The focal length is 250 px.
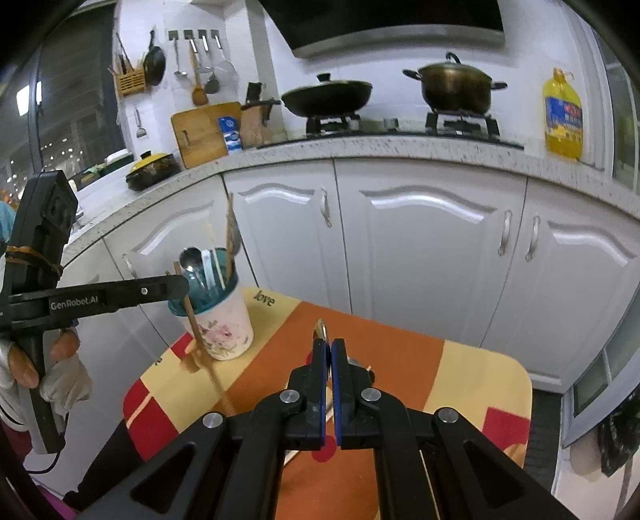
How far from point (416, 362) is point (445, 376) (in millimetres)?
47

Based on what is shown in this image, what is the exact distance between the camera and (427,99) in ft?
1.759

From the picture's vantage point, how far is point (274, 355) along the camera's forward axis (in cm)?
37.1

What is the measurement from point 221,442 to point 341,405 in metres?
0.042

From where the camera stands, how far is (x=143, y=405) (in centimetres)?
30.0

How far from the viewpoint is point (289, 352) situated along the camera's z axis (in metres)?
0.371

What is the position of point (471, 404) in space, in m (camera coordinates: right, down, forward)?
(0.190, 0.154, 0.246)

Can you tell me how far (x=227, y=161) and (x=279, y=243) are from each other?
338 millimetres

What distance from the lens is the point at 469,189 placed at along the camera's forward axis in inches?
16.44

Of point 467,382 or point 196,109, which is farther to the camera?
point 196,109

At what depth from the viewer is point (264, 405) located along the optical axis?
75 millimetres

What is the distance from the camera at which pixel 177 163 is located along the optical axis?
0.899 meters

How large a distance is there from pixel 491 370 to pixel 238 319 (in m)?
0.379

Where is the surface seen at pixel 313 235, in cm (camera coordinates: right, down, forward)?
(-2.7, -14.7, 72.9)

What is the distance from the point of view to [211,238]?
813mm

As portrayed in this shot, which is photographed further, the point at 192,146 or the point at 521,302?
the point at 192,146

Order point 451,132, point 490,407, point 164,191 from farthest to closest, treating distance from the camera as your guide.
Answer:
point 164,191
point 451,132
point 490,407

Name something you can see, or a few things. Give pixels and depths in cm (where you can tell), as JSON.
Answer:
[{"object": "cup", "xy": [224, 324], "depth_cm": 33.0}, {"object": "metal spoon", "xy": [320, 330]}, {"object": "countertop", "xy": [400, 146], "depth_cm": 42.5}]
